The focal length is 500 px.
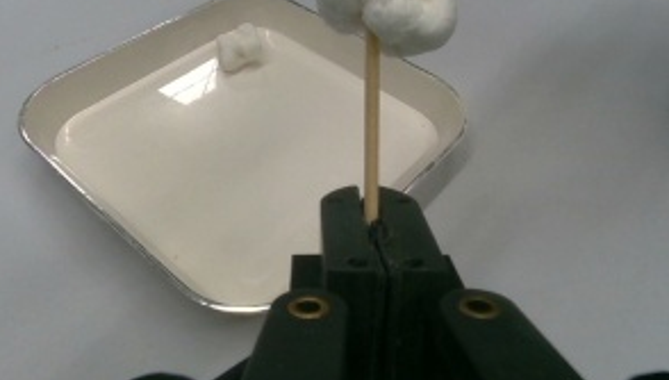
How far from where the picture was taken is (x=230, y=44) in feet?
0.794

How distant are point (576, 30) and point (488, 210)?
16.5cm

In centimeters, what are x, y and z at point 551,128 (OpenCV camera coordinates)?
(10.6, -3.0, 24.7)

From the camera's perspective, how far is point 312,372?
0.193 ft

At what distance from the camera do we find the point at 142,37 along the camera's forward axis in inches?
9.26

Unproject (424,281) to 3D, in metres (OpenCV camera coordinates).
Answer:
(0.014, 0.014, 0.078)

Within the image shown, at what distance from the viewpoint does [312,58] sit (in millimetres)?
263

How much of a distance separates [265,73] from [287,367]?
0.689 feet

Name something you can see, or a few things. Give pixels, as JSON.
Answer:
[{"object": "white tray", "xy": [114, 210]}, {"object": "wooden skewer", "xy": [372, 121]}]

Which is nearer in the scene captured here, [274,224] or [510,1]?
[274,224]

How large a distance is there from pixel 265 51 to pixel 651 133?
20.0 centimetres

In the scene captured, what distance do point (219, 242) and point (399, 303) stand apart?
12.0 cm

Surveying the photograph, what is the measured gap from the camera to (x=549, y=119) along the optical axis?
25.2 centimetres

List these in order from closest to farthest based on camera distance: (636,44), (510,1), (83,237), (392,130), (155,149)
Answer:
(83,237)
(155,149)
(392,130)
(636,44)
(510,1)

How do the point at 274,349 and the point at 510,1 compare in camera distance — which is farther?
the point at 510,1

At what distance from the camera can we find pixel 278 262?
0.599 ft

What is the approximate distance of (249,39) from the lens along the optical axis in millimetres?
245

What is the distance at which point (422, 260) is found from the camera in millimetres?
82
